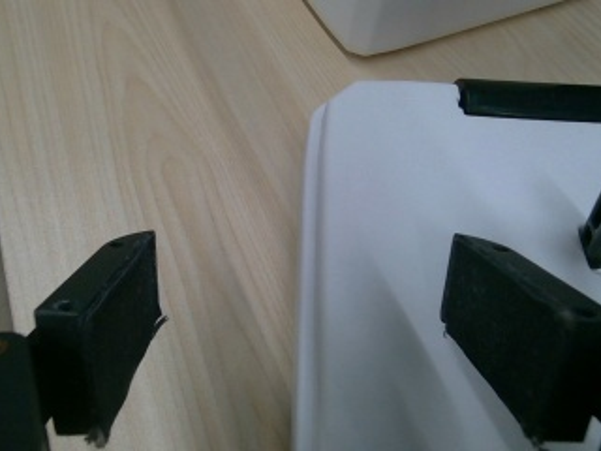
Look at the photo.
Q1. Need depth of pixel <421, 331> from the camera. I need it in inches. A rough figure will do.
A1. around 5 in

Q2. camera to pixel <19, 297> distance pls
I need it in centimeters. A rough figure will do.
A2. around 14 cm

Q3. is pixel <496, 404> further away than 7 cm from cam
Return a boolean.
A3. true

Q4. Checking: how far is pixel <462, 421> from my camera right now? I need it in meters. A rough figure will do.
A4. around 0.11 m

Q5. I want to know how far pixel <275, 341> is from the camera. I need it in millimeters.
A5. around 143 mm

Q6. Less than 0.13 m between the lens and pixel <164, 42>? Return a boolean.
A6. false

